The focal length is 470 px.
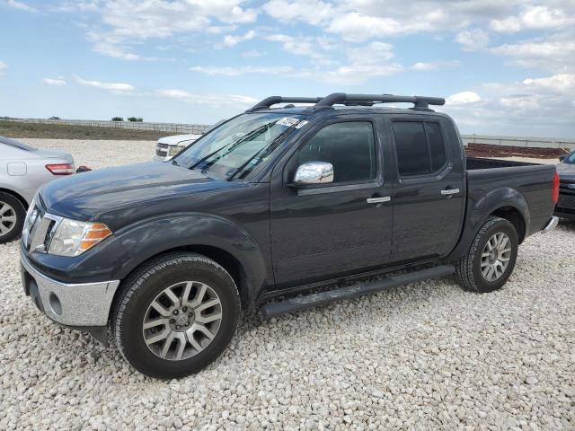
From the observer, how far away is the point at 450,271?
470 cm

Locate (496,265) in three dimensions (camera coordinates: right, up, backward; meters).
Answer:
(2.26, -0.54, -5.06)

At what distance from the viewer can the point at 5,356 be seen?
349cm

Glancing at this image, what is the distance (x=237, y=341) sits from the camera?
380 centimetres

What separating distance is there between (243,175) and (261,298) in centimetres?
96

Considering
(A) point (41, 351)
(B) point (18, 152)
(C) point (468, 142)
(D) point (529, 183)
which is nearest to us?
(A) point (41, 351)

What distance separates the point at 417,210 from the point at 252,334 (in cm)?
184

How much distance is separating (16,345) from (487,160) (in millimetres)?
5570

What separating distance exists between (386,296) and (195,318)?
2.29 m

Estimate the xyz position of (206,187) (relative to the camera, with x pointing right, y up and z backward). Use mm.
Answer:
(-592, 206, -3400)

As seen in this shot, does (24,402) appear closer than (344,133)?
Yes

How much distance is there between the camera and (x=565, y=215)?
824 cm

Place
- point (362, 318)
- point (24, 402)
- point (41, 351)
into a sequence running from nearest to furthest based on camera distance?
point (24, 402), point (41, 351), point (362, 318)

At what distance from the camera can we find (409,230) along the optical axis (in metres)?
4.25

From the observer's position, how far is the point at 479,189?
475 cm

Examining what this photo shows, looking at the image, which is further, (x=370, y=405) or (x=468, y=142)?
(x=468, y=142)

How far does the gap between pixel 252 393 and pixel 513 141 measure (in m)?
42.6

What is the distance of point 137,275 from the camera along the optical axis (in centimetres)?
303

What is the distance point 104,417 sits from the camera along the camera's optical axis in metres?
2.90

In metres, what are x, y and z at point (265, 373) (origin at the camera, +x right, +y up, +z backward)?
(-0.16, -1.15, -3.41)

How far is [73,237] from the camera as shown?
3.00 meters

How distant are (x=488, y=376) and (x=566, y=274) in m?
3.14

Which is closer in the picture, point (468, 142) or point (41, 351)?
point (41, 351)
